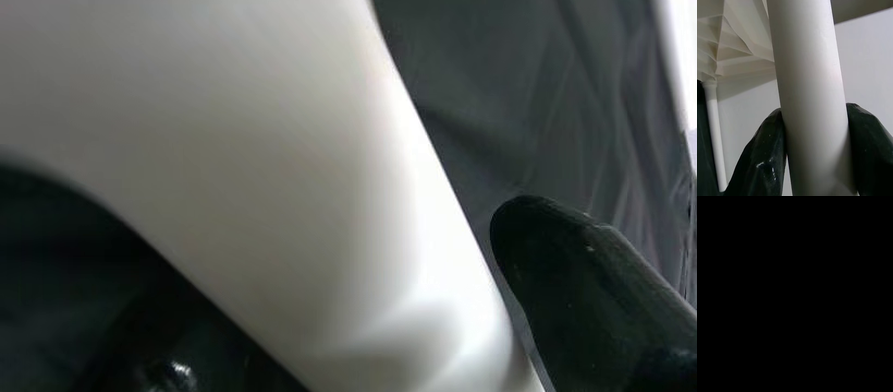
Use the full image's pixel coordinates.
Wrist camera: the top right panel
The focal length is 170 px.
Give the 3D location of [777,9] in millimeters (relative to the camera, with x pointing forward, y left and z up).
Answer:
(74, 8, 40)

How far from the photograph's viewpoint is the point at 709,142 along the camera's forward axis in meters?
0.542

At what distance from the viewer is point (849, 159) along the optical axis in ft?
0.226

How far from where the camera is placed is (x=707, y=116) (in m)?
0.561

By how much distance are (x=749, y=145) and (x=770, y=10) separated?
0.200 ft

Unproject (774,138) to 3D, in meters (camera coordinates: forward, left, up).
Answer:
(0.066, 0.008, -0.016)

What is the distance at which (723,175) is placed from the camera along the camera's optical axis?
536mm

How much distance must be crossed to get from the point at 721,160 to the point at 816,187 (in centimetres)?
55.9

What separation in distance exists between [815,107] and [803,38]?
3.0cm

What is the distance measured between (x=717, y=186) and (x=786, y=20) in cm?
59.8

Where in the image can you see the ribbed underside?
(732, 37)

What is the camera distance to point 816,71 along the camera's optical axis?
7.0 centimetres

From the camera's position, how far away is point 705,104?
1.864 feet

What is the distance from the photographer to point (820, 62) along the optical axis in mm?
70

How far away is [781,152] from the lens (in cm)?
6.9
